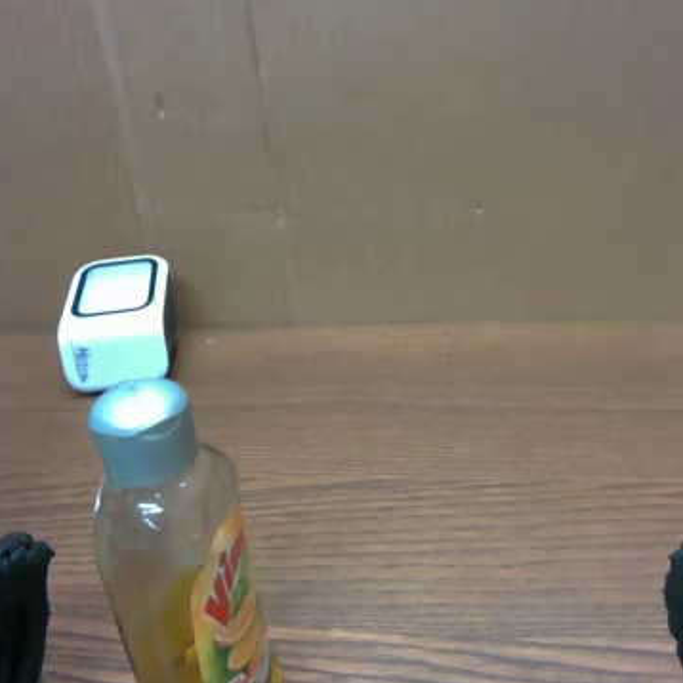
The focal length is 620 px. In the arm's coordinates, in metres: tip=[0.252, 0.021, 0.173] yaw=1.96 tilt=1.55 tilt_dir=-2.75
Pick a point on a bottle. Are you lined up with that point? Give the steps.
Bottle: pixel (172, 552)
Going straight down, the gripper lands: below the picture
Gap right in the picture ~ -0.072 m
Gap up in the picture ~ 0.081 m
Picture right, in the arm's axes = (cos(yaw), sin(yaw)) = (cos(1.96), sin(1.96)) = (-0.379, 0.925)
Picture up, in the arm's axes = (-sin(yaw), cos(yaw)) = (-0.925, -0.379)
Move = gap right * picture right + gap up * picture up = -0.072 * (-0.379, 0.925) + 0.081 * (-0.925, -0.379) = (-0.048, -0.097) m
New position = tip + move = (0.252, 0.021) + (-0.048, -0.097) = (0.204, -0.076) m
Length of the move = sqrt((-0.048)**2 + (-0.097)**2) = 0.108 m
Lined up (within 0.02 m)? 0.108 >= 0.02, so no
